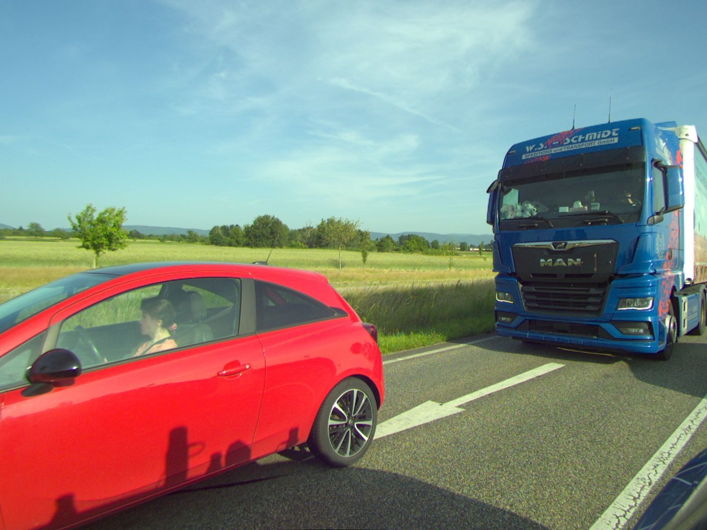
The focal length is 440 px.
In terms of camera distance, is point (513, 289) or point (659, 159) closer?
point (659, 159)

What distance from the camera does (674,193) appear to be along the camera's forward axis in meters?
6.42

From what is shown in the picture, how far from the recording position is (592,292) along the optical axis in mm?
6931

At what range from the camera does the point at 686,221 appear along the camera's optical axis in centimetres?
786

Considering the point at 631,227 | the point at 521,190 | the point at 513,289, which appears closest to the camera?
the point at 631,227

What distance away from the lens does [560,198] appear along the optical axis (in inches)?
334

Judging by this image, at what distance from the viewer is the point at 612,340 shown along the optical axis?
6625 millimetres

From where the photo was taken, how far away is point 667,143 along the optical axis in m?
7.14

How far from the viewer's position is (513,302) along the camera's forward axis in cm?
767

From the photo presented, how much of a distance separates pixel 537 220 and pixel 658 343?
2392mm

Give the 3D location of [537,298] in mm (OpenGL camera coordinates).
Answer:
(3027, -533, -7400)

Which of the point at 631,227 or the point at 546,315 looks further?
the point at 546,315

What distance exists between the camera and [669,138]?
25.9 feet

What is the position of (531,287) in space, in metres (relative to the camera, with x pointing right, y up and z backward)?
(2.95, -0.36, -7.44)

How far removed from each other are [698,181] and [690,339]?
116 inches

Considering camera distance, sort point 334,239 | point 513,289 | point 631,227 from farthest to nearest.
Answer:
point 334,239
point 513,289
point 631,227

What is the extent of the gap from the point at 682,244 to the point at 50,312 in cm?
920

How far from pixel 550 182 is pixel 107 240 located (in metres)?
24.0

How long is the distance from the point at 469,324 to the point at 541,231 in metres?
3.55

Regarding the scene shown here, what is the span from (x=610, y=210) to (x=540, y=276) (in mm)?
1372

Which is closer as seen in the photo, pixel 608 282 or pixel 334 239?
pixel 608 282

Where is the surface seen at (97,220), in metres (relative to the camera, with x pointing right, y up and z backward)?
(-14.42, 2.44, -24.05)

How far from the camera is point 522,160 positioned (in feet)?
25.6
